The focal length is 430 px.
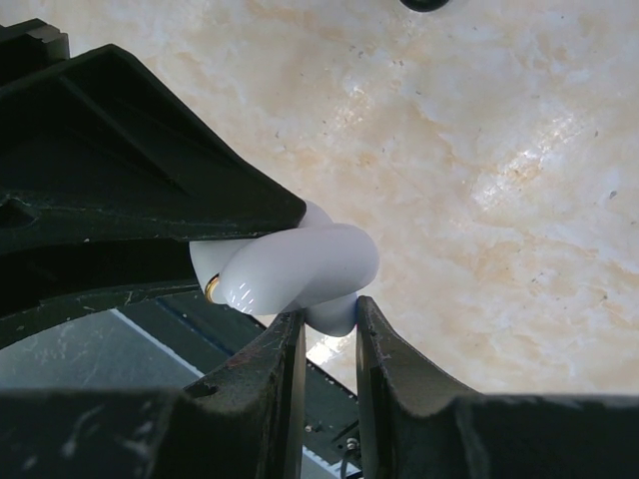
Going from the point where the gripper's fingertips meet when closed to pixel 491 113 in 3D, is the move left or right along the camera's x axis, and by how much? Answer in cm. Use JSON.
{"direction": "right", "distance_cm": 10.9}

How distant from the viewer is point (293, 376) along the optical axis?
79 millimetres

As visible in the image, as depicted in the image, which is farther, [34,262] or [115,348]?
[115,348]

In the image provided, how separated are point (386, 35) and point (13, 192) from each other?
243 millimetres

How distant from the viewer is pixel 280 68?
0.31 metres

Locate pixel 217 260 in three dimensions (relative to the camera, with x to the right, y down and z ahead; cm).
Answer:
(-3.2, 0.7, 13.7)

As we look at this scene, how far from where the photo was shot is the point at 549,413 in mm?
31

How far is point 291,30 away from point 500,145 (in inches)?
6.42

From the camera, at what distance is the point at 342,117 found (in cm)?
31.4

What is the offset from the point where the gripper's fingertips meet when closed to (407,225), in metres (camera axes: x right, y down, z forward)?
(0.065, -0.033, 0.188)

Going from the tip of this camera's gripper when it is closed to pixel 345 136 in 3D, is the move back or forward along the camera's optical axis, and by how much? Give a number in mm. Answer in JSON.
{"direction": "forward", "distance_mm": 171}

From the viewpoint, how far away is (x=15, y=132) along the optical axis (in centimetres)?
11.7

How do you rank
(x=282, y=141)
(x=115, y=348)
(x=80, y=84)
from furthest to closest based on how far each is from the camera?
(x=115, y=348)
(x=282, y=141)
(x=80, y=84)

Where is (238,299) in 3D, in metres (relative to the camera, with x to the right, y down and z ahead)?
(-0.023, 0.017, 0.124)

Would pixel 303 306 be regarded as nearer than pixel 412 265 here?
Yes

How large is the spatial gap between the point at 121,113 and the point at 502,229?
0.27m

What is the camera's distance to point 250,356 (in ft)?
0.30

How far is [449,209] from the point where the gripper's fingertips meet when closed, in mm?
200

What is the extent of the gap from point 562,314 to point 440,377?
0.31m

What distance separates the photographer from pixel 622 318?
1.031 ft

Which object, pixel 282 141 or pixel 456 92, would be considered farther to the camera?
pixel 282 141

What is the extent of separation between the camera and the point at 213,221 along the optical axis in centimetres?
12.9

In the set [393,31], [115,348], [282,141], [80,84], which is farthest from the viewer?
[115,348]

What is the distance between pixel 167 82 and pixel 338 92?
0.465 ft

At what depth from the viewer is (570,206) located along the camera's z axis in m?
0.29

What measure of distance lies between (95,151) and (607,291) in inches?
13.37

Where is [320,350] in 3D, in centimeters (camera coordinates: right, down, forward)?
(0.2, 11.2, 43.5)
